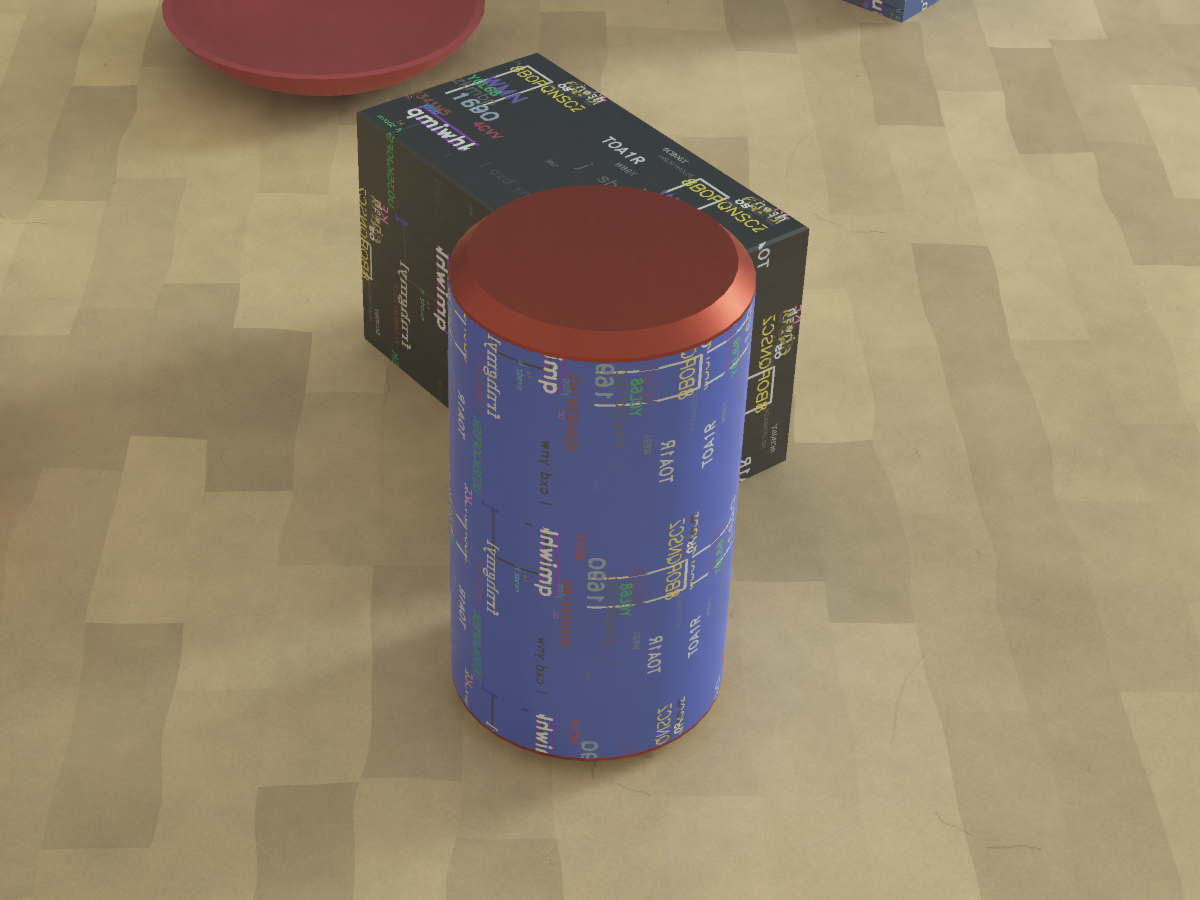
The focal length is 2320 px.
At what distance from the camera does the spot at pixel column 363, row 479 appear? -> about 0.627m
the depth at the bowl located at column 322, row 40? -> about 0.821m
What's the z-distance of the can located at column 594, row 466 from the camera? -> about 0.486m
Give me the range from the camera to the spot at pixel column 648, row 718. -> about 0.535m
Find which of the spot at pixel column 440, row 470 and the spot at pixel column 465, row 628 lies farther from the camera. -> the spot at pixel column 440, row 470
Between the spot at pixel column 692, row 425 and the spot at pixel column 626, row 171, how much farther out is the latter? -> about 0.124m
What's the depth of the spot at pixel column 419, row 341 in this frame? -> about 0.652m
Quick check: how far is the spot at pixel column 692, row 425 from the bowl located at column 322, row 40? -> about 0.380m
